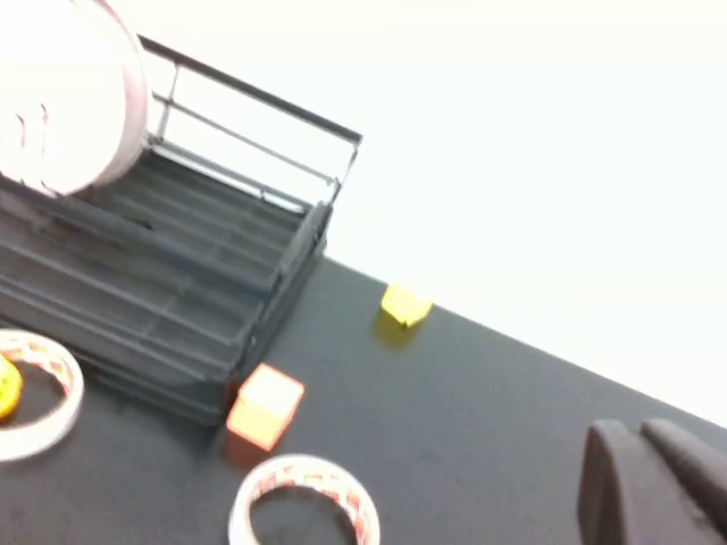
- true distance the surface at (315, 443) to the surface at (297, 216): 27.9 cm
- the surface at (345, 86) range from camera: 64.1 cm
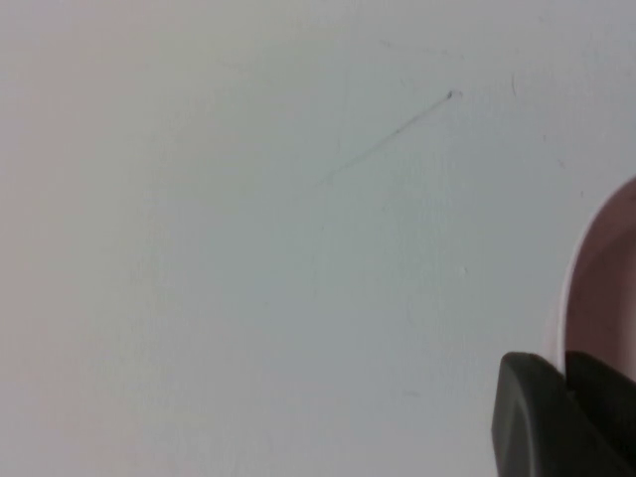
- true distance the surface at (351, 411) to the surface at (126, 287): 14.4 cm
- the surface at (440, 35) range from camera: 43.4 cm
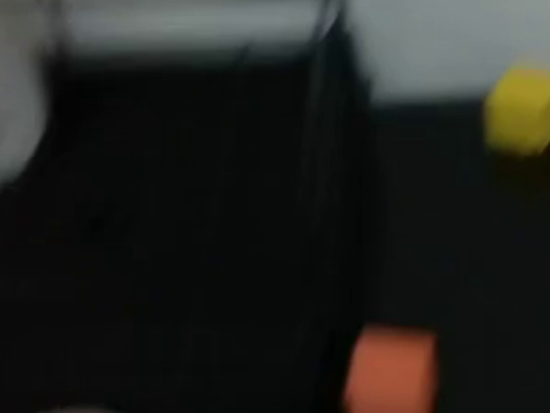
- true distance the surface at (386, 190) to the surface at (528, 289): 11.2 cm
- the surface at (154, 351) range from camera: 58.0 cm
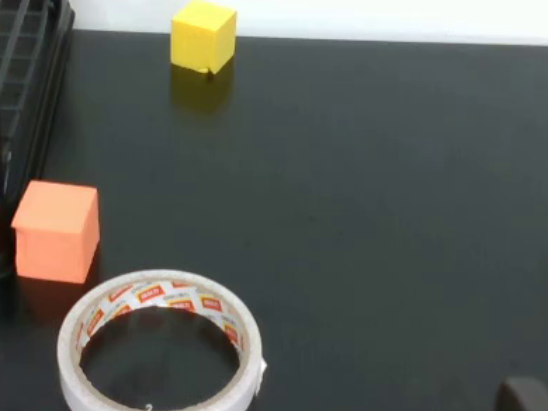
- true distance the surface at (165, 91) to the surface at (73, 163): 10.0 cm
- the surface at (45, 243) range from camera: 42.3 cm
